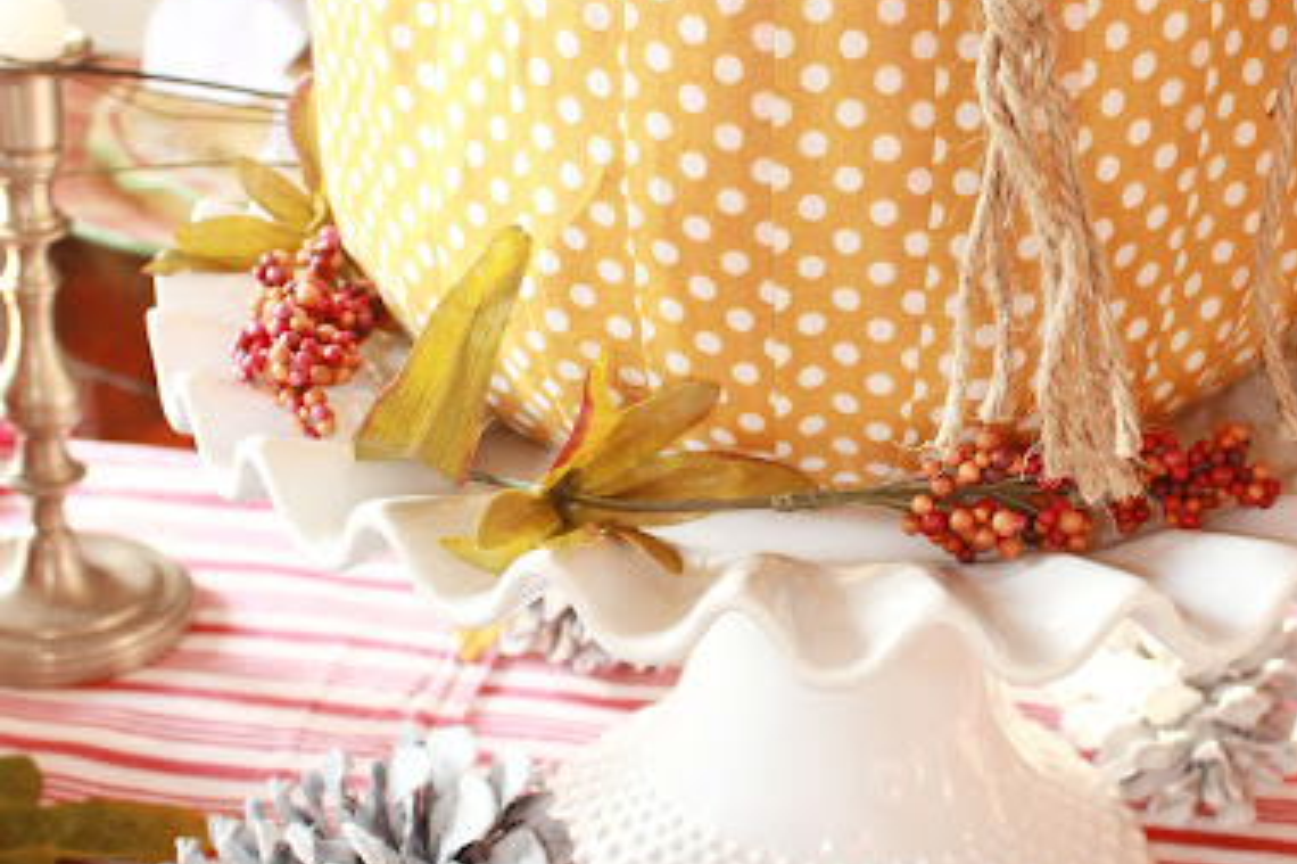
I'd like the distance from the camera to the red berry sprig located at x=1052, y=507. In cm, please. ~80.5 cm
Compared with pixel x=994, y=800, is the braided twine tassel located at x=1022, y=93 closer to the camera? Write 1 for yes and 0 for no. 1
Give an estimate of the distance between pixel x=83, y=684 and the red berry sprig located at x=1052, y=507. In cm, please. ~34.6 cm
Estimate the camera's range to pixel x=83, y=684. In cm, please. ~102.3 cm
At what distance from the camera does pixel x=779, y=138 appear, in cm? ~78.0 cm
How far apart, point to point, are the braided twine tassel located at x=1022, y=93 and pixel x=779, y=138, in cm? ~5.5 cm
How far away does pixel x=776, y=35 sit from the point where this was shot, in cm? ~77.2 cm
